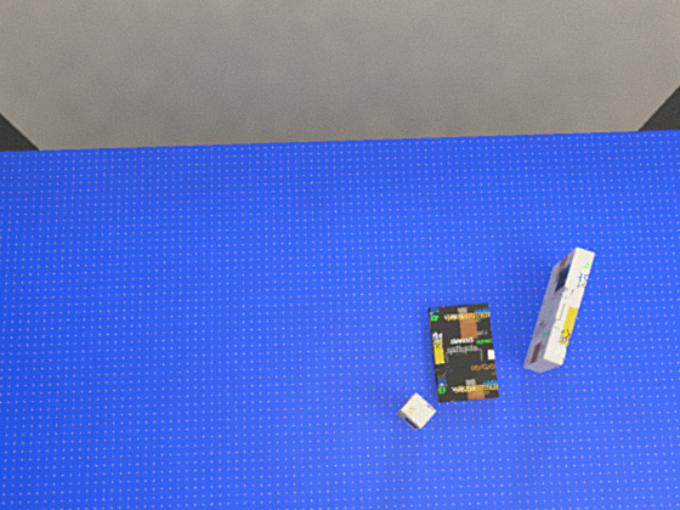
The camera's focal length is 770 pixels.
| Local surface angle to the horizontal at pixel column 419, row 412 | 0° |
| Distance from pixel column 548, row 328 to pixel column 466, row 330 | 3.3 inches |
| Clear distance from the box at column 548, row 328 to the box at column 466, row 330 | 1.2 inches |
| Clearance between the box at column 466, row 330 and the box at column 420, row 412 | 0.6 inches |
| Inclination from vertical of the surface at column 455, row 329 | 90° |
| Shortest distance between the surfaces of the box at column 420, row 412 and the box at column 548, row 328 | 4.2 inches |
